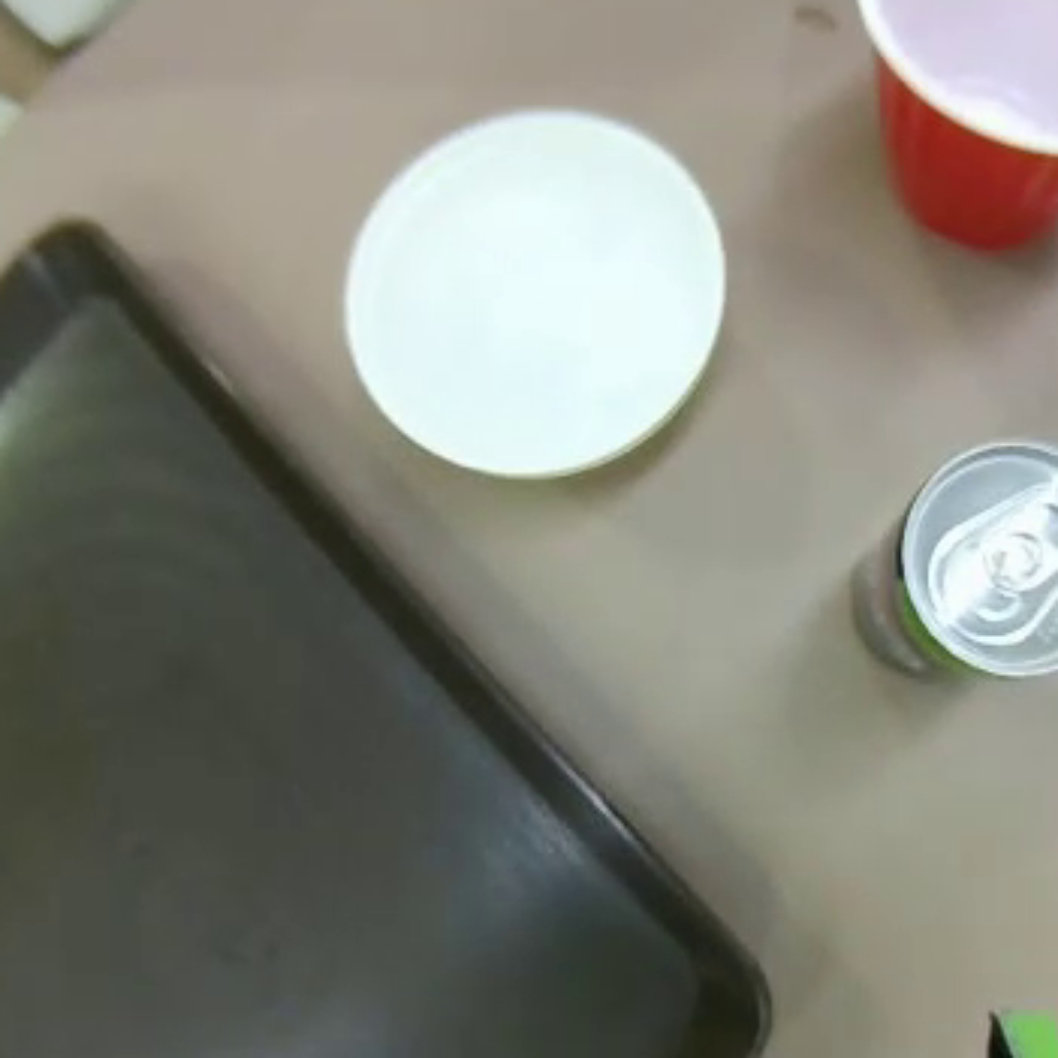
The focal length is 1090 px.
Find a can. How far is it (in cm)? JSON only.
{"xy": [1005, 574], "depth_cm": 22.3}
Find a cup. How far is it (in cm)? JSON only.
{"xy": [1044, 40], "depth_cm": 25.3}
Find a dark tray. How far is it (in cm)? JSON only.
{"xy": [152, 815], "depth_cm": 35.9}
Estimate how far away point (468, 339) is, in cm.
31.2
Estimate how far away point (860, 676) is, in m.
0.339
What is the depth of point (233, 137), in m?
0.367
